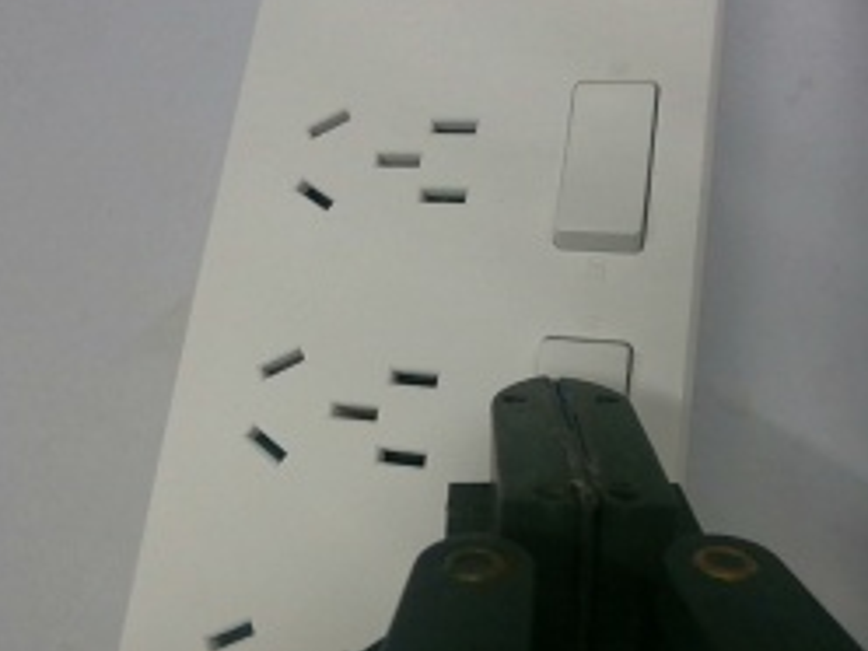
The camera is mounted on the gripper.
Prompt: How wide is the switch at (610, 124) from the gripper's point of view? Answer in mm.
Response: Roughly 13 mm.

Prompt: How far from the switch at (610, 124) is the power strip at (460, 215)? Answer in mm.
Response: Roughly 28 mm.

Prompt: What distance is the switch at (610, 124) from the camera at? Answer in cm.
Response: Roughly 12 cm.

